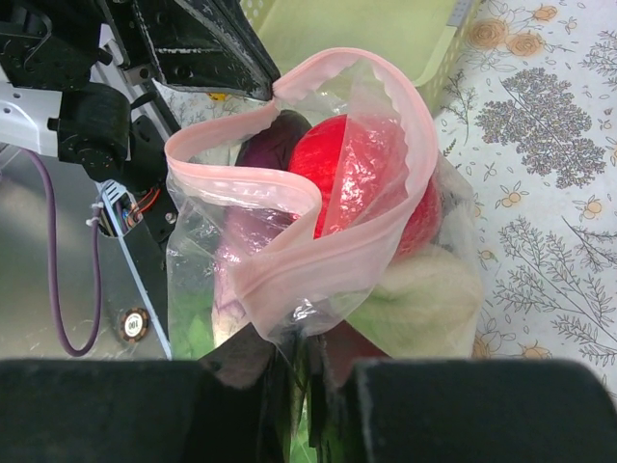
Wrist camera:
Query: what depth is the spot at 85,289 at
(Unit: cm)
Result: 52.9cm
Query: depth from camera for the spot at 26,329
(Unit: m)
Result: 0.547m
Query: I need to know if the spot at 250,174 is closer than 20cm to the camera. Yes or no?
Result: yes
